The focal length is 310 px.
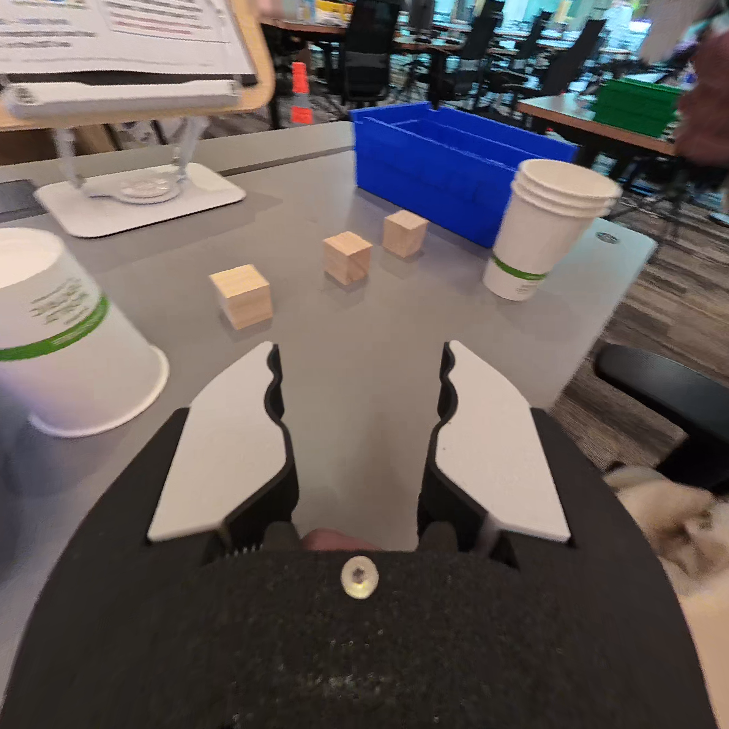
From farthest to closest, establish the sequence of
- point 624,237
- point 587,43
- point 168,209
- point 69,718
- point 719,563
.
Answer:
point 587,43 > point 624,237 > point 168,209 > point 719,563 > point 69,718

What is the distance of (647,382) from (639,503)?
0.491ft

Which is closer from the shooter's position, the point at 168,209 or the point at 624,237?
the point at 168,209

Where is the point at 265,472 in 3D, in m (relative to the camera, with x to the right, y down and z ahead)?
(-0.023, 0.025, 0.070)

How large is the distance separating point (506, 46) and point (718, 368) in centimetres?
467.4

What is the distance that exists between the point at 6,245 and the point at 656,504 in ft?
1.74

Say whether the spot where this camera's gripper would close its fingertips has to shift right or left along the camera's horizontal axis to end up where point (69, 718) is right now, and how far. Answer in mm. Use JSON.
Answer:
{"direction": "left", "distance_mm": 34}

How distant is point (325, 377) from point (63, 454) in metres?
0.18

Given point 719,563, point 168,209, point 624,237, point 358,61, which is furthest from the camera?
point 358,61

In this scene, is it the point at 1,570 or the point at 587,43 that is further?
the point at 587,43

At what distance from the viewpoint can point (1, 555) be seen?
16.5 centimetres

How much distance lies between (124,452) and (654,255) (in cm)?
303.1

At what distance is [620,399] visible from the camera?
1261mm

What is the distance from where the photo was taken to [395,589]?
0.156ft

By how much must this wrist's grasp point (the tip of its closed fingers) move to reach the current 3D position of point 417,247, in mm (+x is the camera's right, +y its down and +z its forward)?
(72, -148, 270)

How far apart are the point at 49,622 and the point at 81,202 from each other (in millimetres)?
538

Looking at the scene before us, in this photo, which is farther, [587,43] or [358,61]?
[358,61]

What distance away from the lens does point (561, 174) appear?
0.30 metres

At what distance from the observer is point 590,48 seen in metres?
1.75

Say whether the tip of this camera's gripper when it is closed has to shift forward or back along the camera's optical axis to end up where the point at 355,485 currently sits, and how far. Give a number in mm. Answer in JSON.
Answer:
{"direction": "forward", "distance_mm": 66}

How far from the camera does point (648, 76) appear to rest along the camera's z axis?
2206 mm

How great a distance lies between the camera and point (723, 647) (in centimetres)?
18.2

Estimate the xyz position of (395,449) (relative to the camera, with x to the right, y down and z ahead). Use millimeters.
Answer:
(23, 64, 229)

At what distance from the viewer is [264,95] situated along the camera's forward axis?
391 millimetres

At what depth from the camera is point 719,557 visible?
250 mm

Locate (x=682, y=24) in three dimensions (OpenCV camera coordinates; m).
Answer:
(0.177, -0.189, 0.170)

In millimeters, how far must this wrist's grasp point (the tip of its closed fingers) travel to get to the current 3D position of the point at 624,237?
613
